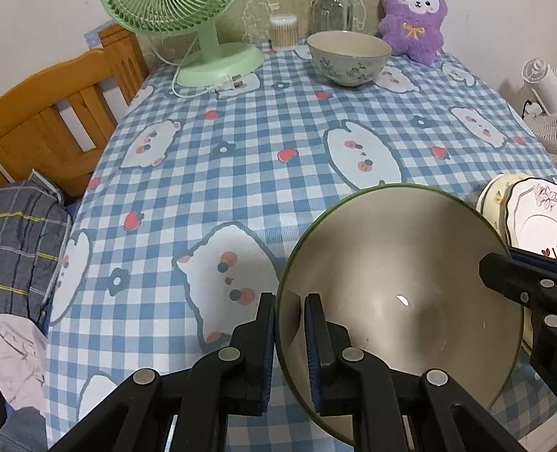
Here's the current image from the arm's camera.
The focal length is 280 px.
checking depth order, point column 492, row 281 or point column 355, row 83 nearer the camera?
That would be point column 492, row 281.

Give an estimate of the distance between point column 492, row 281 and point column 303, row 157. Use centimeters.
22.6 centimetres

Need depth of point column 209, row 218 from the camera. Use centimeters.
Roughly 25.7 centimetres.

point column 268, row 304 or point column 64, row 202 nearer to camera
Point column 268, row 304 sits closer.

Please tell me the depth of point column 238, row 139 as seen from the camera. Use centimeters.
Estimated at 32.0 centimetres.

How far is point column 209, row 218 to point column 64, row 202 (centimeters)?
The distance is about 78.9 centimetres.

